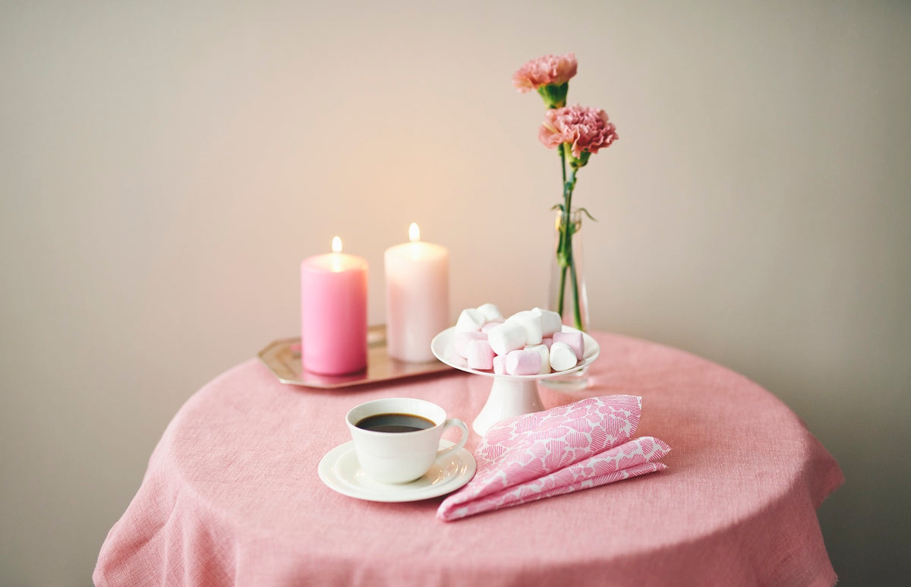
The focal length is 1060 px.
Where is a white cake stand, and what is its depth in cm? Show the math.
Location: (506, 385)
Edge pixels: (433, 354), (588, 364)
Size in pixels = √((588 - 433)² + (364 - 354)²) = 155 px
Real size ≈ 14.2 cm
Depth = focal length × real size / size in pixels = 1060 × 14.2 / 155 = 97.1 cm
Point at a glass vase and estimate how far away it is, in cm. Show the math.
Location: (568, 288)
Edge pixels: (570, 212), (570, 390)
Size in pixels = 390 - 212 = 178 px
Real size ≈ 18.5 cm
Depth = focal length × real size / size in pixels = 1060 × 18.5 / 178 = 110.2 cm
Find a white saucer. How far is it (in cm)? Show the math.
Location: (415, 490)
Edge pixels: (320, 476), (472, 476)
Size in pixels = 472 - 320 = 152 px
Real size ≈ 12.4 cm
Depth = focal length × real size / size in pixels = 1060 × 12.4 / 152 = 86.5 cm
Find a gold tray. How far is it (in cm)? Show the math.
Location: (373, 373)
Edge pixels: (260, 359), (456, 372)
Size in pixels = √((456 - 260)² + (372 - 359)²) = 196 px
Real size ≈ 21.0 cm
Depth = focal length × real size / size in pixels = 1060 × 21.0 / 196 = 113.6 cm
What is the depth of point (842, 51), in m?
1.288
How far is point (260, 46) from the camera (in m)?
1.276
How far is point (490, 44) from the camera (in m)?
1.292
